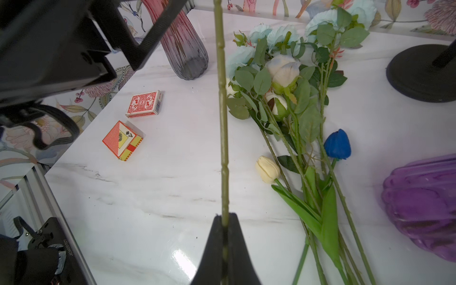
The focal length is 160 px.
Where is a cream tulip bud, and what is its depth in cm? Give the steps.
Position in the image: (268, 169)
Endpoints: (260, 175), (274, 162)
Size in the image = sqrt((274 - 260)**2 + (175 - 162)**2) = 19 px
True size ~ 3.0 cm
Depth = focal length * true size / size in the image = 160 * 3.0 / 19 = 25.3 cm
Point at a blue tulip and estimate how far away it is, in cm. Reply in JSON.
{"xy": [338, 149], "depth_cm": 24.3}
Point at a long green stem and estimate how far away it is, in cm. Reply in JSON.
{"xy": [322, 147], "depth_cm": 26.3}
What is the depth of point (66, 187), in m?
0.411
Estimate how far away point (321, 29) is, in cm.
32.4
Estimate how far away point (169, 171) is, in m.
0.347
